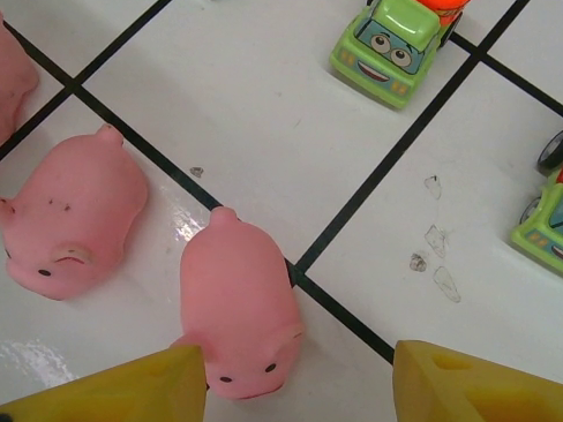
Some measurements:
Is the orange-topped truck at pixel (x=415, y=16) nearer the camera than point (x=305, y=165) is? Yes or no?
yes

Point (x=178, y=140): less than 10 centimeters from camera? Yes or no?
no

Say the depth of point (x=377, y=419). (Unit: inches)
~5.1 inches

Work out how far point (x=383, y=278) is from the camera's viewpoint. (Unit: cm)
~13.9 centimeters

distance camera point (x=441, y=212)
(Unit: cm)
~14.3 centimeters

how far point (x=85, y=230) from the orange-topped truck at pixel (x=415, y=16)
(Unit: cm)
~10.8 centimeters

